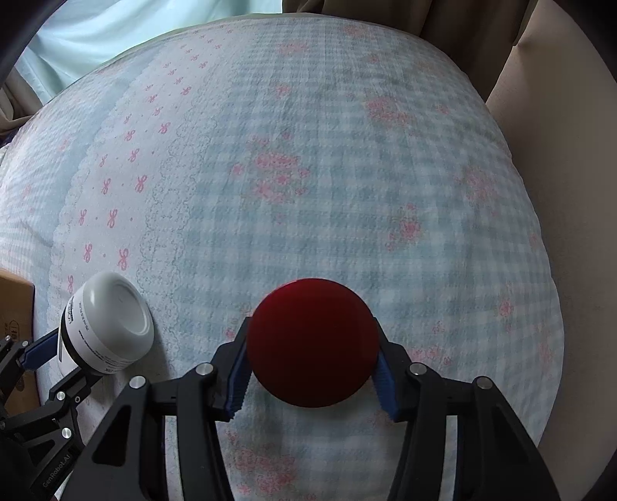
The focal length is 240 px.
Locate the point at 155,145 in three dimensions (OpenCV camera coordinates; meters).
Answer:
(-0.135, -0.105, 0.157)

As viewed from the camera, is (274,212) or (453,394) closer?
(453,394)

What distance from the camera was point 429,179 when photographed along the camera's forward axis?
15.4 centimetres

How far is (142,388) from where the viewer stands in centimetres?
5.8

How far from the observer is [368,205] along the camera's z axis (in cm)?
14.6

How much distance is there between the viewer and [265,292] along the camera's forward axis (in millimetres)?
133

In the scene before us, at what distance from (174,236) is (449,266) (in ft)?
0.603

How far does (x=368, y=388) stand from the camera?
120 millimetres

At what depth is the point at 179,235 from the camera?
13.9 cm

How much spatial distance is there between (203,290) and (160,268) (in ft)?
0.119

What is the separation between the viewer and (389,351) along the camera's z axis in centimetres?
8.8

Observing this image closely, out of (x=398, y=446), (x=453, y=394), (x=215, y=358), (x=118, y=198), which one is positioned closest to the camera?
(x=453, y=394)

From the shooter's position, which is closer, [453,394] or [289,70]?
[453,394]

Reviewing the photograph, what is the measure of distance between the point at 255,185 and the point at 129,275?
4.33 inches

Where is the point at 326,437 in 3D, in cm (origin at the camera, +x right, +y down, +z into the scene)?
(1.1, 10.3, 11.2)

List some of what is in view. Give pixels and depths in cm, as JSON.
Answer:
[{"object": "tin", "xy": [312, 343], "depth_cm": 8.6}]

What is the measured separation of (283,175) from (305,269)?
6.6 cm

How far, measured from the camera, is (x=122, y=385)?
0.113 m
